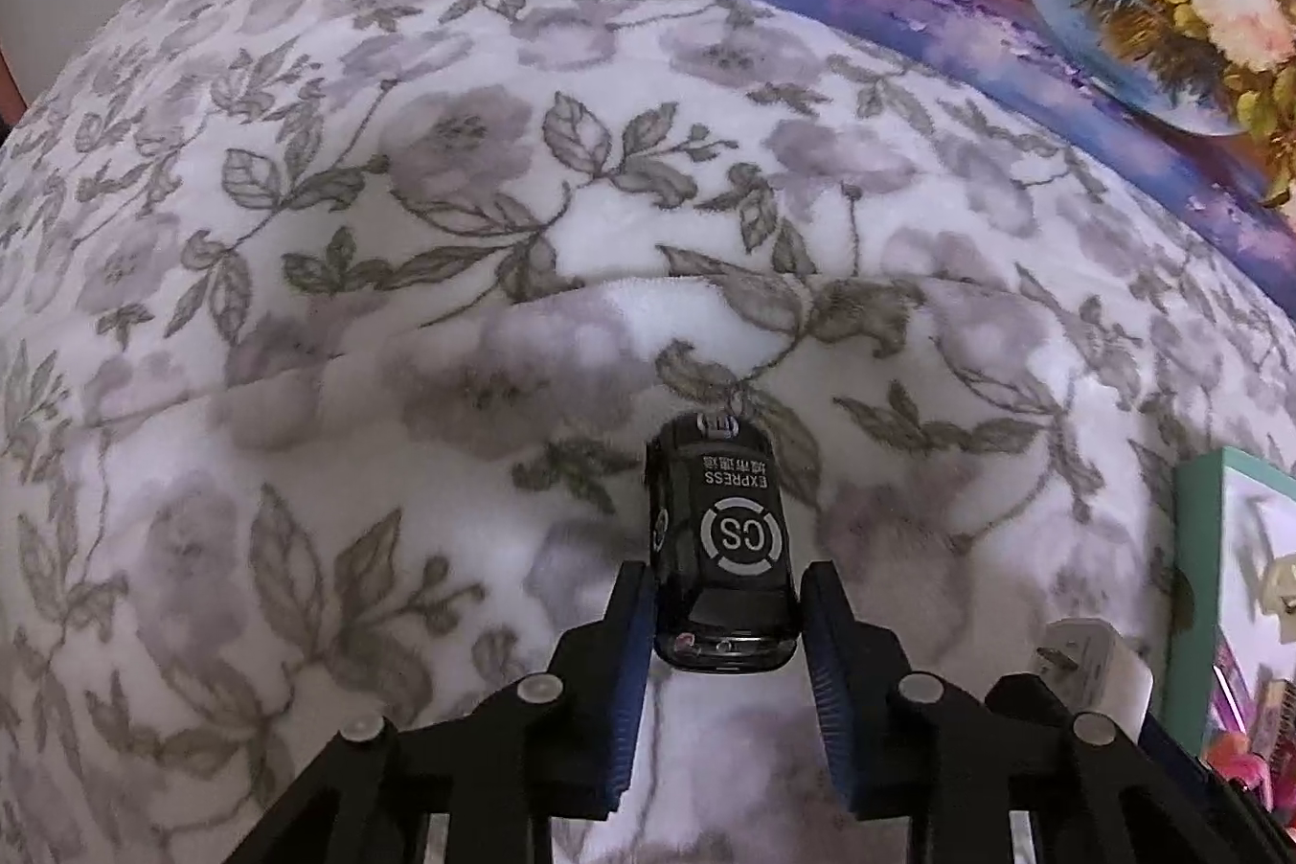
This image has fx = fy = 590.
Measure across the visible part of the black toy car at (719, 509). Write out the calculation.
True span ≈ 6.4 cm
Edges: (715, 412), (728, 674)
Span in pixels = √((728 − 715)² + (674 − 412)²) = 262 px
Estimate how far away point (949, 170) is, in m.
0.239
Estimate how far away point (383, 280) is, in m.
0.171
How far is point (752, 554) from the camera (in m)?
0.122
